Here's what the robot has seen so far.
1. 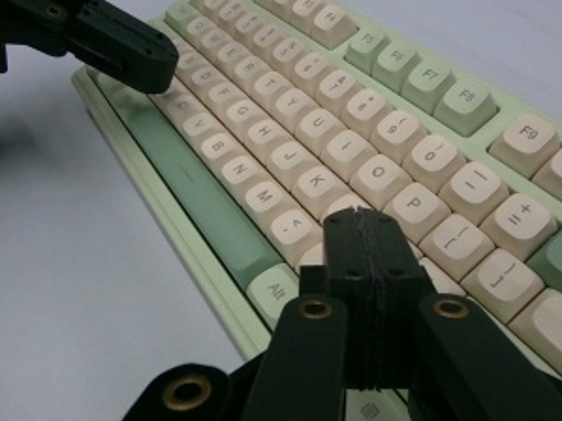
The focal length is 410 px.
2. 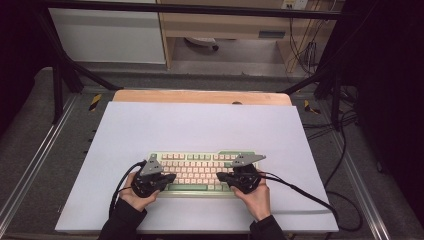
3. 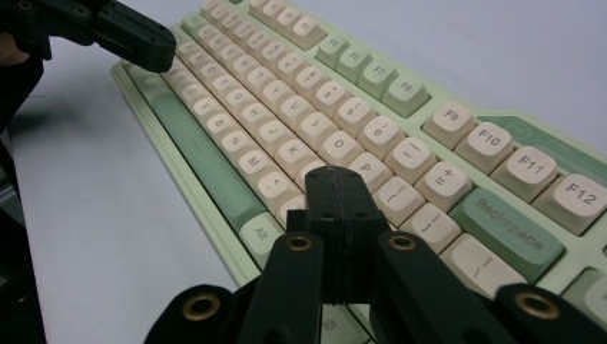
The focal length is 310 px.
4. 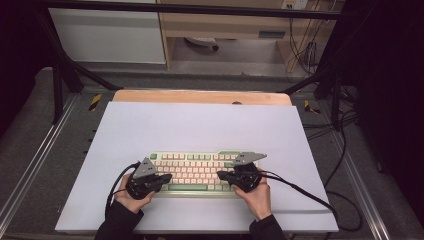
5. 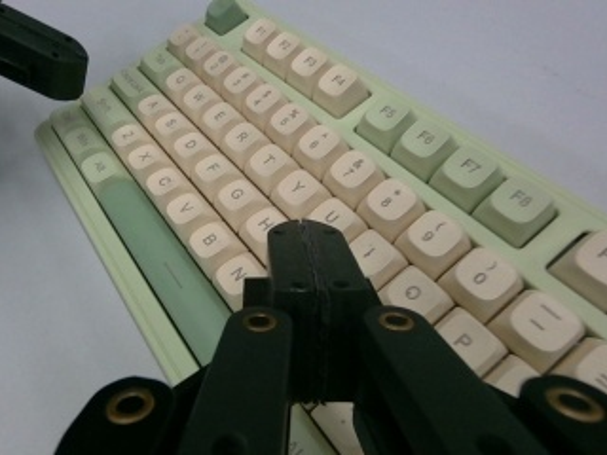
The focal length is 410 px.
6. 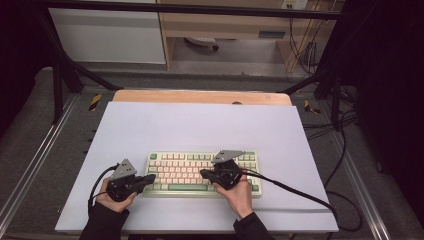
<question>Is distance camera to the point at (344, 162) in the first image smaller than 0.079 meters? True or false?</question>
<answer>False</answer>
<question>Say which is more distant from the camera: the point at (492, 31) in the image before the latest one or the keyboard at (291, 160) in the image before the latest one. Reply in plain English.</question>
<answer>Farther: the point at (492, 31) in the image before the latest one</answer>
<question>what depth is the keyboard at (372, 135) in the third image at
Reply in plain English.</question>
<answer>It's about 0.149 meters away.</answer>
